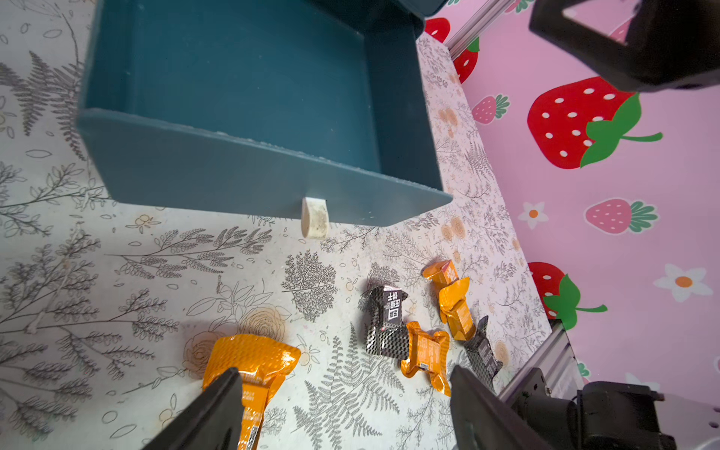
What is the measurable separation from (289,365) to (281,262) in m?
0.080

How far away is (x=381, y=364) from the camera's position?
25.8 cm

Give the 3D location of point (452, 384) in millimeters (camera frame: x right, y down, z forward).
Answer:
(38, 53, 93)

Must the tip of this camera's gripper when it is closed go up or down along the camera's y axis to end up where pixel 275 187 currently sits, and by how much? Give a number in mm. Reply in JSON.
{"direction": "up", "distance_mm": 72}

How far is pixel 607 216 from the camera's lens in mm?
517

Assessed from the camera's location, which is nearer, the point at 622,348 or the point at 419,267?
the point at 419,267

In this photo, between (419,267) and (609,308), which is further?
(609,308)

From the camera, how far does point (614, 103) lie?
49.9cm

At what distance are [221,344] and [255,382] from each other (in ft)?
0.131

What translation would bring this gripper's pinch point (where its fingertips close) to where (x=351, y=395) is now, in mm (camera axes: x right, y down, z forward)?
(1, 88, 136)

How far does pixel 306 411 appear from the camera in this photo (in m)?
0.206

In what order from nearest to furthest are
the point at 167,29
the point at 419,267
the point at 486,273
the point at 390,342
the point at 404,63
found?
the point at 167,29 < the point at 404,63 < the point at 390,342 < the point at 419,267 < the point at 486,273

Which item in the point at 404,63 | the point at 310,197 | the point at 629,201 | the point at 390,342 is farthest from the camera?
the point at 629,201

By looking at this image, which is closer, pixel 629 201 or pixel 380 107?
pixel 380 107

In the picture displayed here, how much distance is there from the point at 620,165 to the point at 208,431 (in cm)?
73.7

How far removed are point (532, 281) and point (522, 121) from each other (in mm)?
365

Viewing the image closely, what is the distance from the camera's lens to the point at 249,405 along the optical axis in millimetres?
171

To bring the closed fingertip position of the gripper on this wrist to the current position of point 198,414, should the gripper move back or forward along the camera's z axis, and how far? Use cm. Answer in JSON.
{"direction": "back", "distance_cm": 3.2}

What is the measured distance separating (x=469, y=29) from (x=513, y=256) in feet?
1.904

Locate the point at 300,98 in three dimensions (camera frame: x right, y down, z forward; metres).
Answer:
(-0.039, -0.099, 0.198)

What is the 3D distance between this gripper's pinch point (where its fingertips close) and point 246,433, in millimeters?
121

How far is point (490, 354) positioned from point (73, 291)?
1.390 feet

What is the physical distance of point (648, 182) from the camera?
0.472 metres

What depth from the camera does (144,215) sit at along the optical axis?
181mm

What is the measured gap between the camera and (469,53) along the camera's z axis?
702mm

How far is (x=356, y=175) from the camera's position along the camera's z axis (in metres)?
0.123

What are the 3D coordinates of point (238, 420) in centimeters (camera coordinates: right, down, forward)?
(-3.7, 5.7, 8.3)
